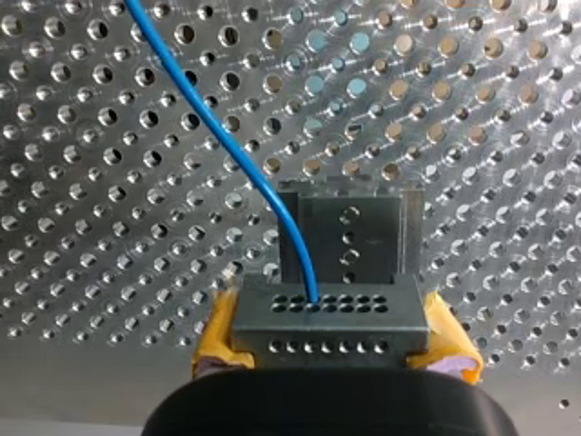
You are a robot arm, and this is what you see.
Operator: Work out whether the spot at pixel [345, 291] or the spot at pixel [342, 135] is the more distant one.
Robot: The spot at pixel [342, 135].
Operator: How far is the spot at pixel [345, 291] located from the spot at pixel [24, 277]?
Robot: 24.3 cm.
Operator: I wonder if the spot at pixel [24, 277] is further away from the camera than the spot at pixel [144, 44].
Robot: Yes.
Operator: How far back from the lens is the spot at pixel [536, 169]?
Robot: 26.6 cm.
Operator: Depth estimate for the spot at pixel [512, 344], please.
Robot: 31.0 cm.
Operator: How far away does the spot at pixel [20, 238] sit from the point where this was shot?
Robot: 30.5 cm.
